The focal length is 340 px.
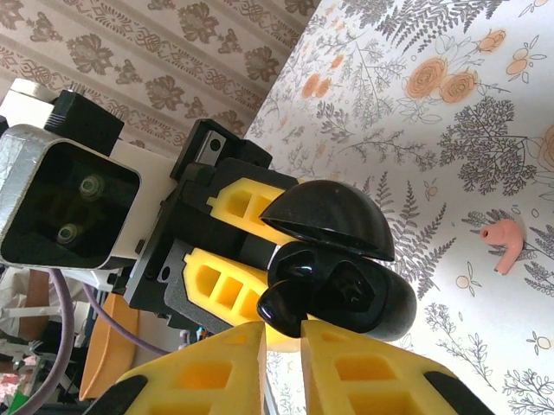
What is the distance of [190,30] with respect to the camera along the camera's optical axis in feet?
1.994

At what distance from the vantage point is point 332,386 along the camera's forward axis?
5.9cm

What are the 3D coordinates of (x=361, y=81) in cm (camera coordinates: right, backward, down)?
(9.4, -38.8, -14.5)

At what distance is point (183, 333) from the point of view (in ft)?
1.770

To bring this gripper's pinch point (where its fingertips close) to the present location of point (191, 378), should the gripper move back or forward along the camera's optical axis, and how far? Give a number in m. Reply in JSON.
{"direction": "back", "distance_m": 0.024}

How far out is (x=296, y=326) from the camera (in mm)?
90

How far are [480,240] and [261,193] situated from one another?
0.162m

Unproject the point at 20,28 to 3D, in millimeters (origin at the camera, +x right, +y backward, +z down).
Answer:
(-416, -537, -286)

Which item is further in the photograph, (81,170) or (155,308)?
(155,308)

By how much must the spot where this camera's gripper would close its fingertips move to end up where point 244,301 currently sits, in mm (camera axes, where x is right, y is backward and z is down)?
(-14, -29, -2)

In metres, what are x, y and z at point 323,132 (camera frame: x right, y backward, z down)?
(0.054, -0.418, -0.092)

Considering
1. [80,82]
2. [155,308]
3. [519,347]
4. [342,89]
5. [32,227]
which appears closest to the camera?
[32,227]

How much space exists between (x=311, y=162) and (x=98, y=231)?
31.8cm

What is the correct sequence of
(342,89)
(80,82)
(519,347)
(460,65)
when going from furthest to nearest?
(80,82) → (342,89) → (460,65) → (519,347)

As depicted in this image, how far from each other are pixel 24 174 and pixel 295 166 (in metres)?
0.366

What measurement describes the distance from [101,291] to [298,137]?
0.828 meters

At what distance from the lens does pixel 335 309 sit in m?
0.096

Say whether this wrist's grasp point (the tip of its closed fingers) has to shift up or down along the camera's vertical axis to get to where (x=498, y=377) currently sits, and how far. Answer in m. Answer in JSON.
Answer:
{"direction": "down", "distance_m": 0.057}

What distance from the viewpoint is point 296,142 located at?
0.469m

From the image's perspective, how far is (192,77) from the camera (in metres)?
0.646

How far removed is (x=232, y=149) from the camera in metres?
0.174

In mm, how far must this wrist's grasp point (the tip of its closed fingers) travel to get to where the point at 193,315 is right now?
49

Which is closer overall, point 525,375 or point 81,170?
point 81,170

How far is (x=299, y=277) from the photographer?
108 millimetres

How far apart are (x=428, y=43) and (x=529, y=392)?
290 mm

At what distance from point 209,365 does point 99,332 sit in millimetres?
951
